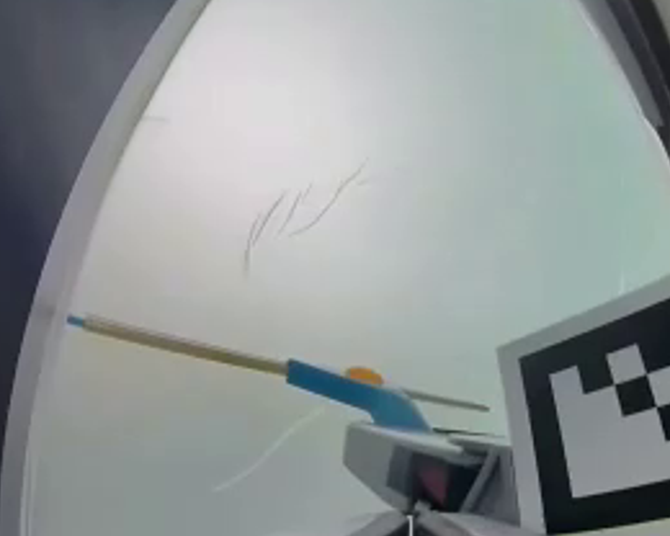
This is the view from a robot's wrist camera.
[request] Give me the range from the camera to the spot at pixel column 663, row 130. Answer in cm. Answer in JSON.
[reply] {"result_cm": 133.5}
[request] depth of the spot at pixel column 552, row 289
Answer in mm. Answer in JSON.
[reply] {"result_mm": 472}
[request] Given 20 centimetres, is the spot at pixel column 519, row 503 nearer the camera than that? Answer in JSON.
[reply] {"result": true}
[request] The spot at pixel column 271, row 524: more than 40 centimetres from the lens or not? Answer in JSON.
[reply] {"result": false}
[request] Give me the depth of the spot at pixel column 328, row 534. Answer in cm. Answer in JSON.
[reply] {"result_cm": 8.2}
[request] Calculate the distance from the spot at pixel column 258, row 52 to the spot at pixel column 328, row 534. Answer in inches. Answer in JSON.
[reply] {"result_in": 11.6}
